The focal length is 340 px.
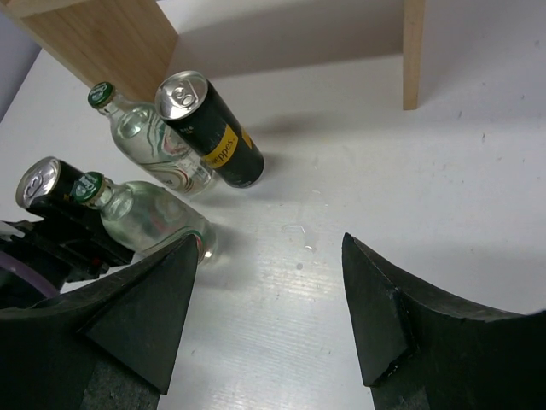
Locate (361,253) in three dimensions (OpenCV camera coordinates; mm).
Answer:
(28, 17, 117)

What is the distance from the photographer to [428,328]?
6.1 cm

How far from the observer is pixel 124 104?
0.313 meters

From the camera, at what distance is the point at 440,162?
0.348 metres

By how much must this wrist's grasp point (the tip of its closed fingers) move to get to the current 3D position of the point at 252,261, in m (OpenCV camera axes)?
(-0.026, 0.046, 0.223)

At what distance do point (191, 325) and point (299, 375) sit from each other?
130 mm

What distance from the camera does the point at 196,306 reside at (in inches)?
14.65

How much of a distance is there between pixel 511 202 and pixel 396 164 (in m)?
0.113

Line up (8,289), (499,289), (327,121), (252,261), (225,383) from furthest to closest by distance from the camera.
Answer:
(327,121), (252,261), (225,383), (499,289), (8,289)

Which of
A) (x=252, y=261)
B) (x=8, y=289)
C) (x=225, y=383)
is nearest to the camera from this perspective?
(x=8, y=289)

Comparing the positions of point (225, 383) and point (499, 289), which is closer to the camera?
point (499, 289)

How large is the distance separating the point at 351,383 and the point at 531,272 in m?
0.182

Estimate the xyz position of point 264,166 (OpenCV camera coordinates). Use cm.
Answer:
(-2.0, -4.5, 41.6)

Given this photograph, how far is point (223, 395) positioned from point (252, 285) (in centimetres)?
10.8

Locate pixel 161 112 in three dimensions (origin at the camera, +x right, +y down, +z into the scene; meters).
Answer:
(-0.106, -0.081, 0.298)

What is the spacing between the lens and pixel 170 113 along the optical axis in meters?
0.295

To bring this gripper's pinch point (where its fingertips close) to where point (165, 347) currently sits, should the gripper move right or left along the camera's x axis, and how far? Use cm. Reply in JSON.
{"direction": "left", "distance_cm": 3.3}

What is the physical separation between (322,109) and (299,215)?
143mm

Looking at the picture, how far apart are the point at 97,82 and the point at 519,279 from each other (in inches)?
20.20

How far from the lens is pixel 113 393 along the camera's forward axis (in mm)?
79

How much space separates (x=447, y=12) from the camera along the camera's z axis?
16.52 inches

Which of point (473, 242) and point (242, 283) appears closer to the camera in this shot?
point (473, 242)

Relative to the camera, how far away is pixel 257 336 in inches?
13.30

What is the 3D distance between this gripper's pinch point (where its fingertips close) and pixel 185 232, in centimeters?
21.2

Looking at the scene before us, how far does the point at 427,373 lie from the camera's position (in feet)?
0.210

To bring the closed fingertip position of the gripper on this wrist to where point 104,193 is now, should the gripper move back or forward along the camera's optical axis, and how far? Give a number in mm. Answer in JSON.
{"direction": "forward", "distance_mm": 117}

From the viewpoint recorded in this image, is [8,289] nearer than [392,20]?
Yes
